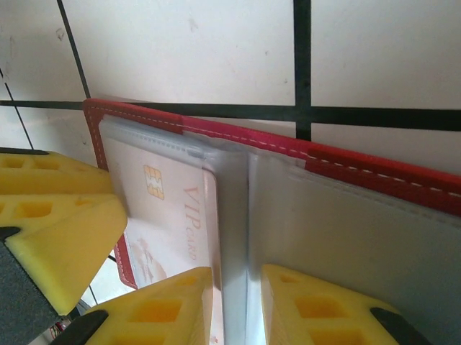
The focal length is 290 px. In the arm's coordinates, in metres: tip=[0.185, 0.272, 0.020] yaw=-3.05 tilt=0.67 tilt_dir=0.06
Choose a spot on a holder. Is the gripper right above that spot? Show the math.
Holder: at (360, 165)
Where the gripper would land: (236, 280)
Gap right in the picture ≈ 0.029 m
Gap up in the picture ≈ 0.047 m
Picture right, in the arm's axes = (cos(yaw), sin(yaw)) = (cos(-3.05), sin(-3.05)) = (-0.996, -0.091)
Picture up, in the arm's axes = (-sin(yaw), cos(yaw)) = (0.091, -0.996)
Move = gap right × picture right + gap up × picture up = 0.029 × (-0.996, -0.091) + 0.047 × (0.091, -0.996) = (-0.025, -0.049) m
New position = tip + move = (0.185, 0.272) + (-0.025, -0.049) = (0.160, 0.223) m
Length of the move = √((-0.025)² + (-0.049)²) = 0.055 m
Lined up (within 0.02 m)? 0.055 ≥ 0.02, so no
